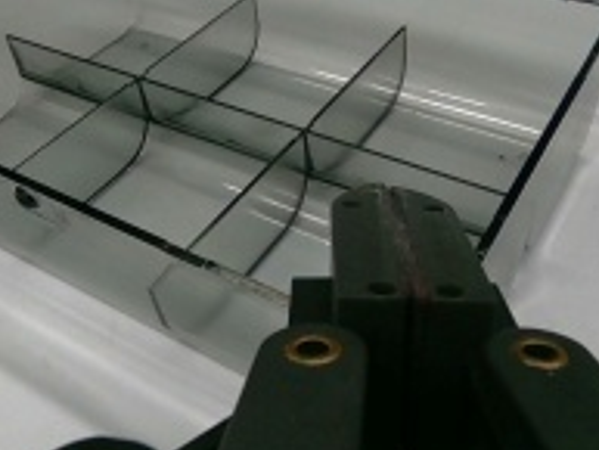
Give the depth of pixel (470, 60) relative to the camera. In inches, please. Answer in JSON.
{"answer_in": 8.1}
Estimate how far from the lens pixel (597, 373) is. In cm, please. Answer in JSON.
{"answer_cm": 6.7}
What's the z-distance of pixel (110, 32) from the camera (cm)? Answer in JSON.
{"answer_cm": 25.9}
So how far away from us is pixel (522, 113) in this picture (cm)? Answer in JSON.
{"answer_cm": 21.2}
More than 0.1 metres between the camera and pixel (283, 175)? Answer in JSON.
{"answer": true}
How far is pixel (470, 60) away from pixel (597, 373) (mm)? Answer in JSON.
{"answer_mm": 157}
